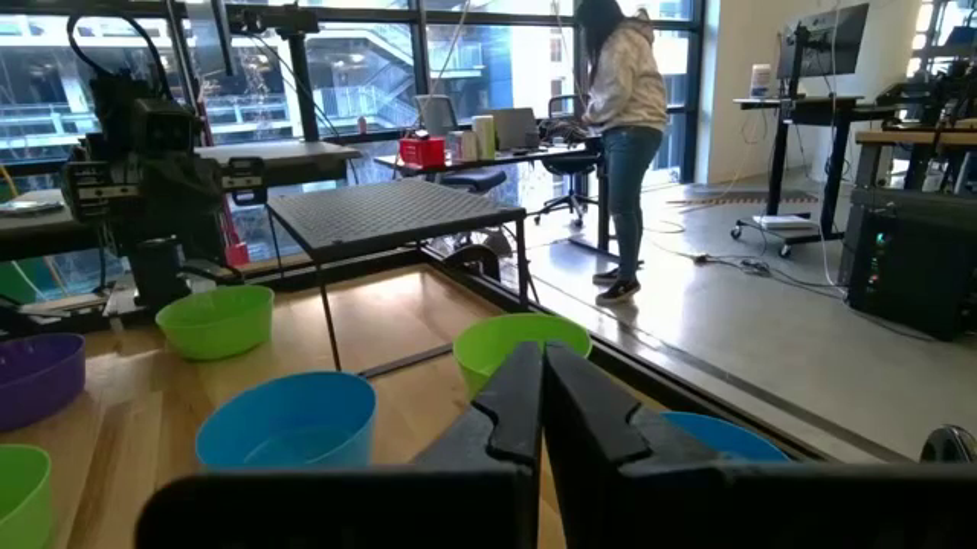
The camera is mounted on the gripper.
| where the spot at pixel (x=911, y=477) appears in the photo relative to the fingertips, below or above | Below |
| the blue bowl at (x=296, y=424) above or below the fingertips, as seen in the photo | Below |
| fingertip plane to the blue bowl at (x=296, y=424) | 9in |
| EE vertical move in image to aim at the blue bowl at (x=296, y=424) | Down |
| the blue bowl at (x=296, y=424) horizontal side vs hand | Left |
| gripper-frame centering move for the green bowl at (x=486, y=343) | 1in left, 7in down |
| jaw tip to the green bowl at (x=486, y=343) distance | 15in |
